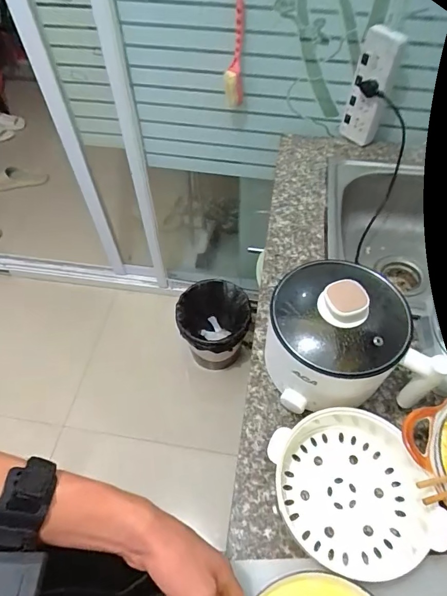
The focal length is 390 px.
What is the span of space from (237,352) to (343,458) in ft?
2.98

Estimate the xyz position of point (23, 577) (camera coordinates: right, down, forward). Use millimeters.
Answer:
(-138, 193, 270)

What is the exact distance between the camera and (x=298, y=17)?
804 mm

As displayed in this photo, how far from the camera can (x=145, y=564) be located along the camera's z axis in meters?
0.32

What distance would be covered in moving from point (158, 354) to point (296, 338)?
3.496 feet

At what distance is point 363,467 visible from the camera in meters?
0.49

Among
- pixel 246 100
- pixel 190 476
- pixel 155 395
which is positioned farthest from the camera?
pixel 155 395

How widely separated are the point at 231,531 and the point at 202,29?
925mm

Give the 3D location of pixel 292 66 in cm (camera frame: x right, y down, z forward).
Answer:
(15.2, -51.1, 86.0)

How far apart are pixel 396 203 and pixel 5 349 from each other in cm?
155.6

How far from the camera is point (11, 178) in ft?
6.84

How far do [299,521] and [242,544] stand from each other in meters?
0.07

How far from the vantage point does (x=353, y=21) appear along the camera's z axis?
76.9cm

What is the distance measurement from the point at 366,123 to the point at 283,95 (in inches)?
7.87

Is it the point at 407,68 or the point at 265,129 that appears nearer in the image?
the point at 407,68

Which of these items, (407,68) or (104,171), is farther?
(104,171)

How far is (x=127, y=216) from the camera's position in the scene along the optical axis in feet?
6.35

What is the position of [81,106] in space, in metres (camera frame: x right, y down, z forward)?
(-0.382, -0.515, 1.049)

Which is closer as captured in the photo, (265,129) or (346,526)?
(346,526)

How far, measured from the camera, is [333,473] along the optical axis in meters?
0.49

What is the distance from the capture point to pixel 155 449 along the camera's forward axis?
129.5 centimetres

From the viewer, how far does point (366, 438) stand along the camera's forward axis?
0.51m

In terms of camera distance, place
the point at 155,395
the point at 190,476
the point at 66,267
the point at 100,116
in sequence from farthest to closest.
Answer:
the point at 66,267, the point at 155,395, the point at 190,476, the point at 100,116
